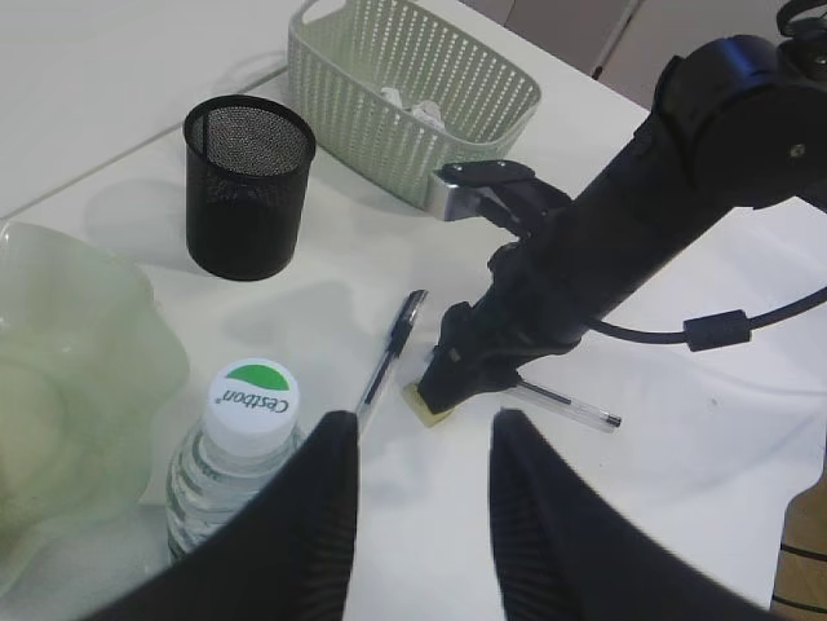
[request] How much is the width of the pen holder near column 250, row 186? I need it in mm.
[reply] 78 mm
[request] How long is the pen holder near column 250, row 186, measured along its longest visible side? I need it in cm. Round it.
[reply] 13 cm
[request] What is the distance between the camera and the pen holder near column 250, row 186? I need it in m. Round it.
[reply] 0.40 m
